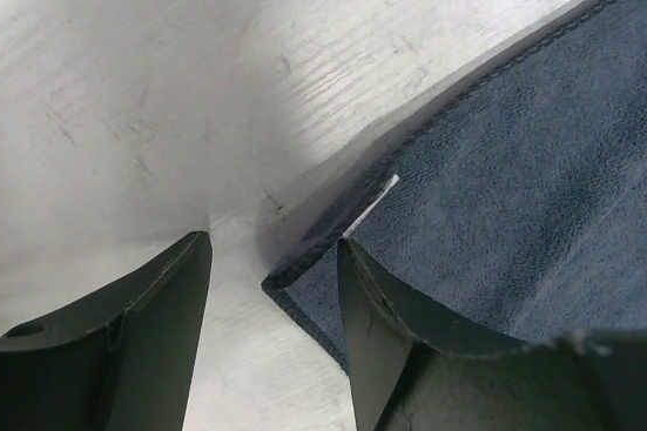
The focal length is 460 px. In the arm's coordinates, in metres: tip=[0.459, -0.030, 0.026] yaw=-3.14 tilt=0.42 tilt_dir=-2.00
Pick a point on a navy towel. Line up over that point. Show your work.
Navy towel: pixel (523, 214)
Going straight down, the gripper lands at: (268, 229)
Error right in the picture ~ 0.098 m
Error up in the picture ~ -0.004 m
Picture right, in the arm's axes = (cos(yaw), sin(yaw)) = (cos(-3.14), sin(-3.14)) = (-1.000, -0.002)
Picture up, in the arm's axes = (-sin(yaw), cos(yaw)) = (0.002, -1.000)
Move = error right * picture right + error up * picture up = 0.098 * (-1.000, -0.002) + (-0.004) * (0.002, -1.000) = (-0.098, 0.004) m
Target = tip + move = (0.459, -0.030) + (-0.098, 0.004) = (0.361, -0.026) m
Length of the move = sqrt((-0.098)**2 + 0.004**2) = 0.098 m
Already lined up (within 0.02 m)? 0.098 >= 0.02, so no
